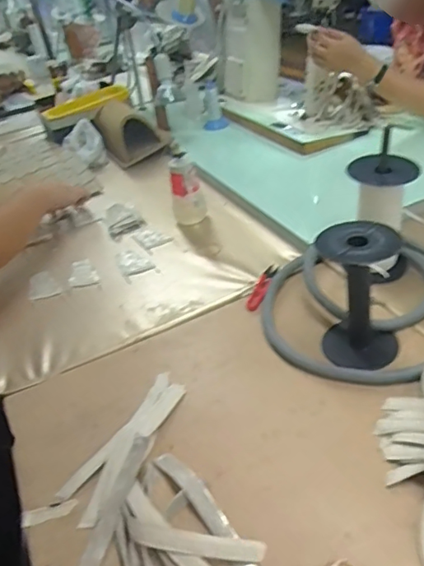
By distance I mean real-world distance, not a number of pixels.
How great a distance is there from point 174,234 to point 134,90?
0.66 meters

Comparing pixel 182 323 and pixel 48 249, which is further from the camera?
pixel 48 249

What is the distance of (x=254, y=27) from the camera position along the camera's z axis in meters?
1.27

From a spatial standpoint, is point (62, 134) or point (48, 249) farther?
point (62, 134)

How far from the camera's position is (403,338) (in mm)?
660

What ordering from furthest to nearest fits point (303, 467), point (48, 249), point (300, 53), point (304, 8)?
point (300, 53), point (304, 8), point (48, 249), point (303, 467)

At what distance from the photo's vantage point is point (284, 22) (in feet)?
4.31

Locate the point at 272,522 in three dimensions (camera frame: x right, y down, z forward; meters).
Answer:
(0.058, 0.233, 0.502)

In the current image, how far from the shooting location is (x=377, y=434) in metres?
0.56

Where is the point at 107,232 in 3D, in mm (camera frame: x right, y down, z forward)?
(-199, -97, 973)

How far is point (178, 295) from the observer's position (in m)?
0.79

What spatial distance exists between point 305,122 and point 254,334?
668 millimetres

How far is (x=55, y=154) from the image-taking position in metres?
1.19

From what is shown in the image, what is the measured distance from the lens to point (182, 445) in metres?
0.58

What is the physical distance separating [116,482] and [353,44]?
36.47 inches

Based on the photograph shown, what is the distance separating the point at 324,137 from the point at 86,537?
915mm

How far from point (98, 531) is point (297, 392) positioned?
0.27m

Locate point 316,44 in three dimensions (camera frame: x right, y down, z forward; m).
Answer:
(0.217, -0.495, 1.047)

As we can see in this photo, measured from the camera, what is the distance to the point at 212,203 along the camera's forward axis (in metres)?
0.96

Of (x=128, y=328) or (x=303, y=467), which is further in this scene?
(x=128, y=328)

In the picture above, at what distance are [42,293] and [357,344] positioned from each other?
0.52 metres

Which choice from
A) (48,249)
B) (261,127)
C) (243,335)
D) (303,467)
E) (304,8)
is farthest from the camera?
(261,127)

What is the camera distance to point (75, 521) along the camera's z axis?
526 mm
